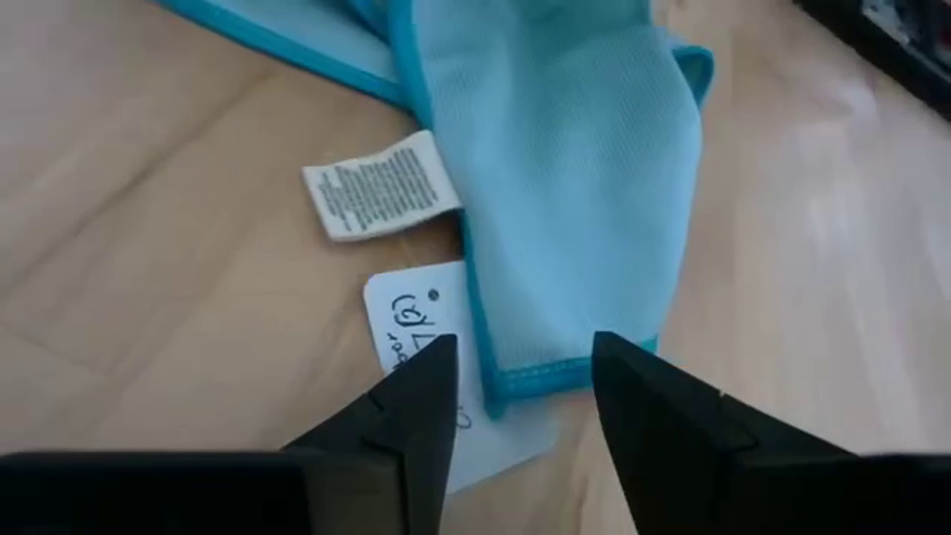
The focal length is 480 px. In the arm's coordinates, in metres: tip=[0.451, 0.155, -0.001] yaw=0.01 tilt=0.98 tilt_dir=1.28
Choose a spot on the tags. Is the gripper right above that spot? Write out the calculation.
Tags: at (379, 183)
Where the gripper would land: (522, 353)
Offset right in the picture ≈ -0.037 m
Offset up in the picture ≈ 0.037 m
Picture right, in the arm's axes = (cos(yaw), sin(yaw)) = (cos(0.01), sin(0.01)) = (1.000, 0.010)
Picture up, in the arm's axes = (-sin(yaw), cos(yaw)) = (-0.010, 1.000)
Move = offset right × picture right + offset up × picture up = -0.037 × (1.000, 0.010) + 0.037 × (-0.010, 1.000) = (-0.037, 0.037) m
Goal = tip + move = (0.451, 0.155) + (-0.037, 0.037) = (0.414, 0.192) m
Length of the move = √((-0.037)² + 0.037²) = 0.052 m
Lined up (within 0.02 m)? 0.052 ≥ 0.02, so no
